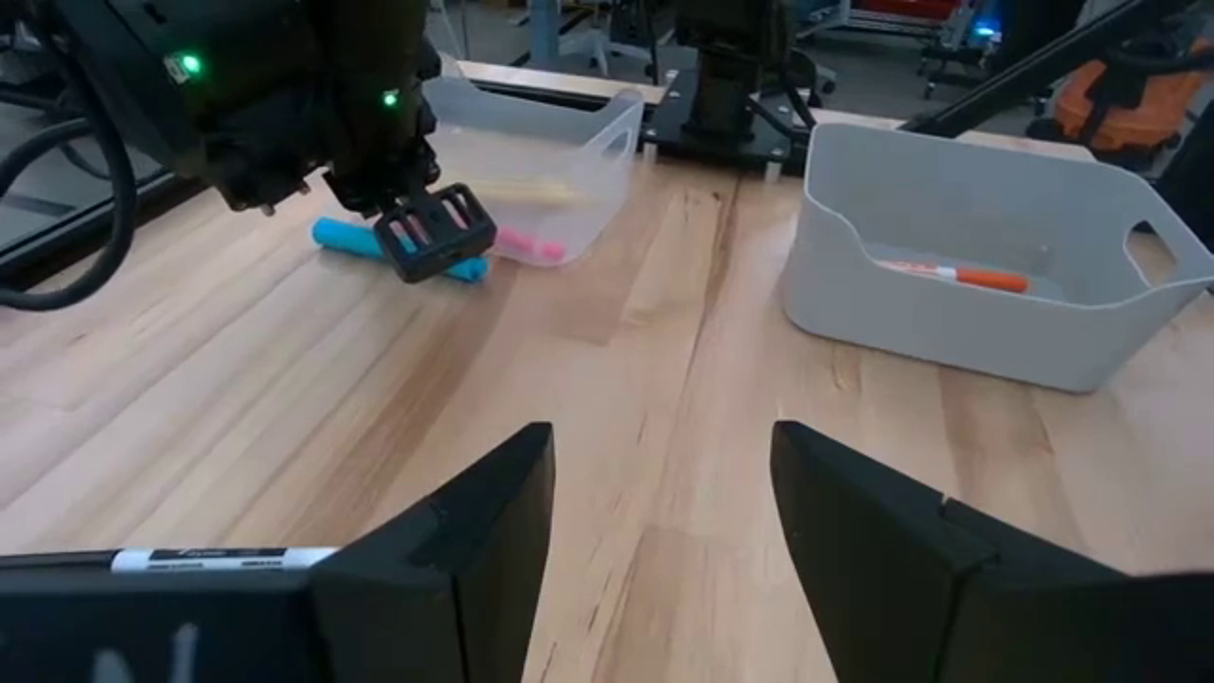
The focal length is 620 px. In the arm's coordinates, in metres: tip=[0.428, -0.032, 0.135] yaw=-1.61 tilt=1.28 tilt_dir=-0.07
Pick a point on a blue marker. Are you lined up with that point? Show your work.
Blue marker: at (351, 236)
Going straight down, the gripper lands: below the image
Gap right in the image ≈ -0.168 m
Gap up in the image ≈ 0.280 m
Image right, in the arm's axes = (cos(yaw), sin(yaw)) = (cos(-1.61), sin(-1.61)) = (-0.039, -0.999)
Image up, in the arm's axes = (-sin(yaw), cos(yaw)) = (0.999, -0.039)
Move = gap right × image right + gap up × image up = -0.168 × (-0.039, -0.999) + 0.280 × (0.999, -0.039) = (0.286, 0.157) m
Target = tip + move = (0.428, -0.032) + (0.286, 0.157) = (0.714, 0.125) m
Length of the move = √(0.286² + 0.157²) = 0.326 m
Lined up (within 0.02 m)? 0.326 ≥ 0.02, so no
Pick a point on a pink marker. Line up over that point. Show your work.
Pink marker: at (533, 249)
Going straight down, the gripper lands: below the image
Gap right in the image ≈ -0.052 m
Gap up in the image ≈ 0.279 m
Image right, in the arm's axes = (cos(yaw), sin(yaw)) = (cos(-1.61), sin(-1.61)) = (-0.039, -0.999)
Image up, in the arm's axes = (-sin(yaw), cos(yaw)) = (0.999, -0.039)
Move = gap right × image right + gap up × image up = -0.052 × (-0.039, -0.999) + 0.279 × (0.999, -0.039) = (0.281, 0.041) m
Target = tip + move = (0.428, -0.032) + (0.281, 0.041) = (0.709, 0.009) m
Length of the move = √(0.281² + 0.041²) = 0.284 m
Already lined up (within 0.02 m)? 0.284 ≥ 0.02, so no
